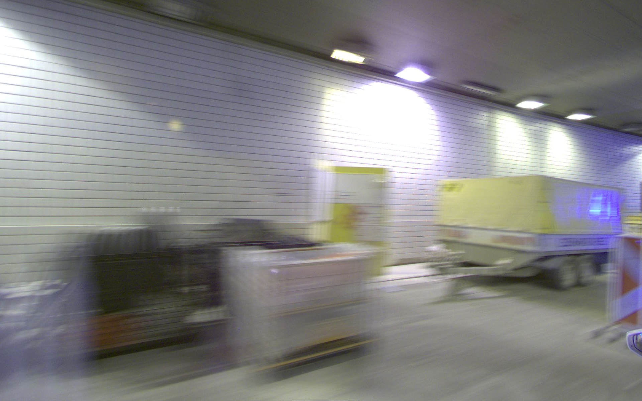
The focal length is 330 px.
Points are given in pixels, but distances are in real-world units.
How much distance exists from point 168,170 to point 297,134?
252cm

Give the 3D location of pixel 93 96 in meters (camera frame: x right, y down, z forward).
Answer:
(-3.53, -1.58, 5.06)

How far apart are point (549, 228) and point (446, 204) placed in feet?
6.13

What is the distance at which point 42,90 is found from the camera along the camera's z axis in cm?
473

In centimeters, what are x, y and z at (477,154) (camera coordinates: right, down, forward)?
(439, -134, 940)

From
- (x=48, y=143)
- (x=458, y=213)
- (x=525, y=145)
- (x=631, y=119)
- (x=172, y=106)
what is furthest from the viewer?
(x=631, y=119)

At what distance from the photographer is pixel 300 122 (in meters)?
6.73

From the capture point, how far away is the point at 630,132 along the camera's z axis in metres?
13.8

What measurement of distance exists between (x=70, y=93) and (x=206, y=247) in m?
3.03

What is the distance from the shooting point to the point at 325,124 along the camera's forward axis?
6970 mm

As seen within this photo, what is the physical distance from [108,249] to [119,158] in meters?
2.64

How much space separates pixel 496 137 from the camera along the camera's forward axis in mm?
9742

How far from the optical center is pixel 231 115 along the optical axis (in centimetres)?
604

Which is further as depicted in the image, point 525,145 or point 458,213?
point 525,145

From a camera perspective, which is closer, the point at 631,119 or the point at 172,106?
the point at 172,106

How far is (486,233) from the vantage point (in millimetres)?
5925

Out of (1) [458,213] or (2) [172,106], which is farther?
(1) [458,213]

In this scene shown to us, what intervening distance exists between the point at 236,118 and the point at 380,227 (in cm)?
351

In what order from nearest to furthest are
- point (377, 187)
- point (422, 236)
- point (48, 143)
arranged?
point (48, 143) < point (377, 187) < point (422, 236)

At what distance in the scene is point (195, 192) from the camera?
5.76 m

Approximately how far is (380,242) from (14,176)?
605 centimetres

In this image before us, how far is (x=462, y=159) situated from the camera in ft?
29.7

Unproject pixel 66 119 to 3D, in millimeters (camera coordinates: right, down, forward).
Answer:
(-3799, -1182, 4873)
